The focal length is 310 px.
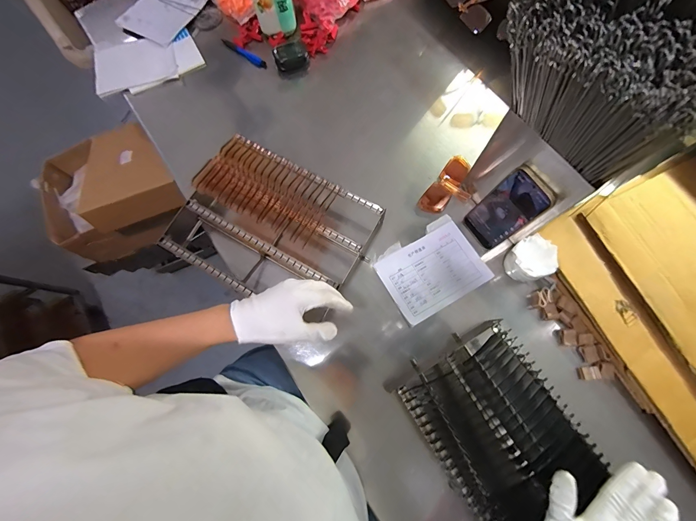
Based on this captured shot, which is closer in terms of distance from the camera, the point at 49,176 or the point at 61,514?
the point at 61,514

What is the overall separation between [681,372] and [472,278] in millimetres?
333

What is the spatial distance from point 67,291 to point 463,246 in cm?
148.8

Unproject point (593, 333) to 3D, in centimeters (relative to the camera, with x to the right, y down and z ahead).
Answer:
(40.3, 12.0, 51.2)

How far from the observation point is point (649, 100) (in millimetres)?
269

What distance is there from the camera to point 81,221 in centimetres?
99.0

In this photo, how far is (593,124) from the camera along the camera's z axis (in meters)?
0.333

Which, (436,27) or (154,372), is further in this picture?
(436,27)

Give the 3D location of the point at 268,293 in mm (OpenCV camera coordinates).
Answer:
(-103, 43, 407)

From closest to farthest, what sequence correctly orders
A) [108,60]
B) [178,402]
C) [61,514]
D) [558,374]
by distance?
[61,514] < [178,402] < [558,374] < [108,60]

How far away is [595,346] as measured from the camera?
0.508m

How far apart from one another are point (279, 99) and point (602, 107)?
0.728m

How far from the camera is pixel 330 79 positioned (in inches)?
27.42

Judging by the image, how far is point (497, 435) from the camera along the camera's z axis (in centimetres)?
47.9

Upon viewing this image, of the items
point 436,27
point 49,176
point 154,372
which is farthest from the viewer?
point 49,176

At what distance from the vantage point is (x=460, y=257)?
562 mm

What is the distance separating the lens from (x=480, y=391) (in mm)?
502

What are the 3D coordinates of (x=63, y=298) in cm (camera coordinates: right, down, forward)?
(-112.4, 15.2, 123.4)

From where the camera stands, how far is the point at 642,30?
27.2 cm

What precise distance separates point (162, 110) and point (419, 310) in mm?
724

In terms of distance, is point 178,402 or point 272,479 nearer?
point 272,479

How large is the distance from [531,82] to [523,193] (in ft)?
0.508

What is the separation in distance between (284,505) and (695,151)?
0.836 m
